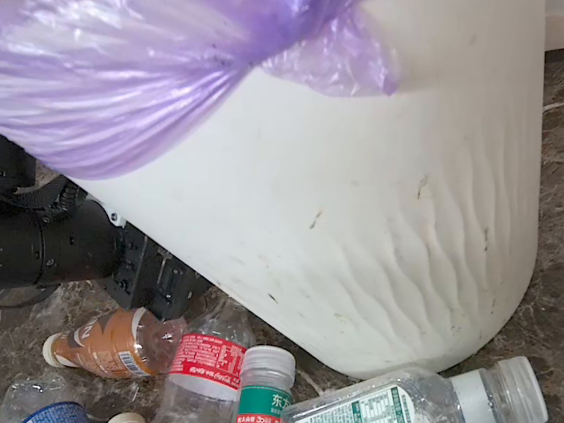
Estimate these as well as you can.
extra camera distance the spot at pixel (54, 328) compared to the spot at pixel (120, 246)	17.6 cm
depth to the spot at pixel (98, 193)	20.0 cm
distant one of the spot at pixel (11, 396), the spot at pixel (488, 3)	the spot at pixel (11, 396)
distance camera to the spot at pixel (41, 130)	16.5 cm
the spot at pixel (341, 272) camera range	21.5 cm
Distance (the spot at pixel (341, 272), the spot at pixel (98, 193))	10.1 cm
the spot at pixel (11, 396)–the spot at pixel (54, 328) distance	12.9 cm
